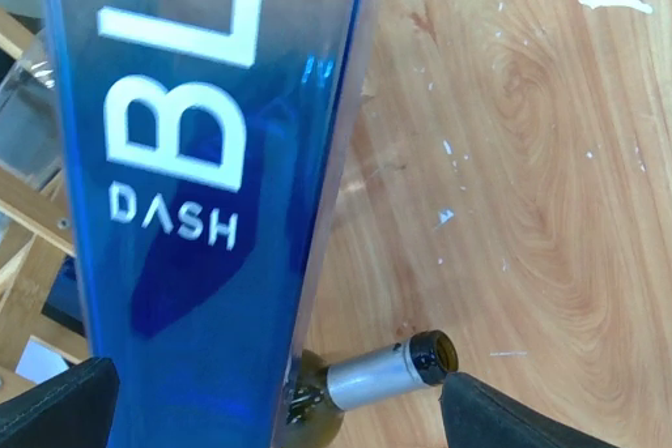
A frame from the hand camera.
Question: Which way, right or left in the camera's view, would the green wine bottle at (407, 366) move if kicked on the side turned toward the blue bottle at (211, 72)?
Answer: Right.

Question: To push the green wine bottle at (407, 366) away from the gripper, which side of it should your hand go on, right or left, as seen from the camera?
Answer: Left.

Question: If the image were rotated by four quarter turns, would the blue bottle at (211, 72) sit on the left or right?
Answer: Left.

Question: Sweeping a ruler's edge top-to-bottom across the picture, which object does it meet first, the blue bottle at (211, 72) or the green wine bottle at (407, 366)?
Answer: The blue bottle.

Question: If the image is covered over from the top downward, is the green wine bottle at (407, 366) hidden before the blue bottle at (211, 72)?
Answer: No.

